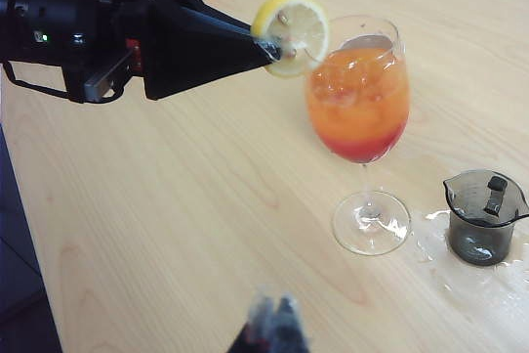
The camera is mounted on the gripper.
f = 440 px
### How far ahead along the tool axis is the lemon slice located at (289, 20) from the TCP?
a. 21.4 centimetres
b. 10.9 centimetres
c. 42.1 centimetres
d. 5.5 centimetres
a

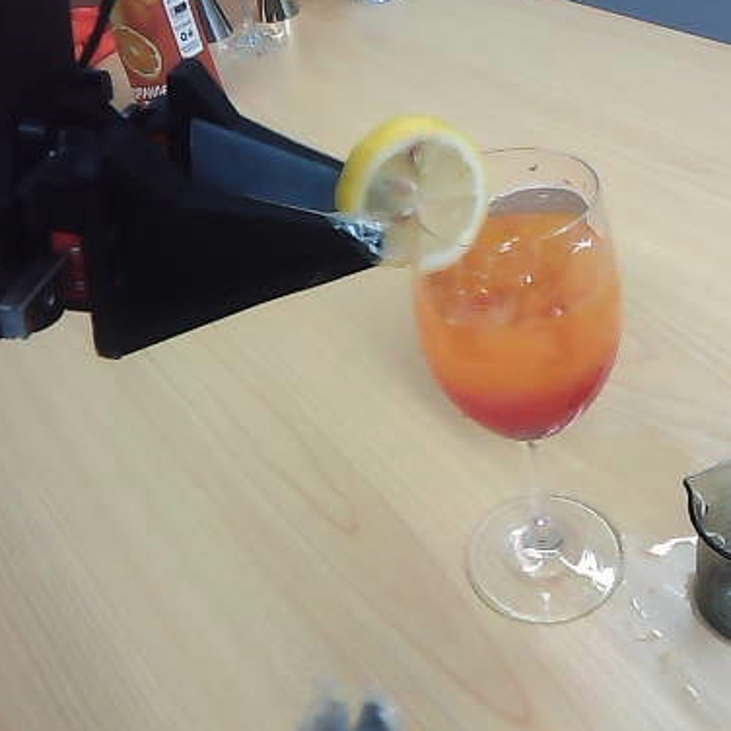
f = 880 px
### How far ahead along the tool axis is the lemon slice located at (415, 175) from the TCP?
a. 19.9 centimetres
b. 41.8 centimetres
a

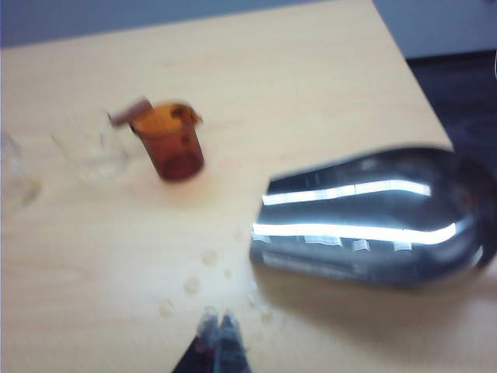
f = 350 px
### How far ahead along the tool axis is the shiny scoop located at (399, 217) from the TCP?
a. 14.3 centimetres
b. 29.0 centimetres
a

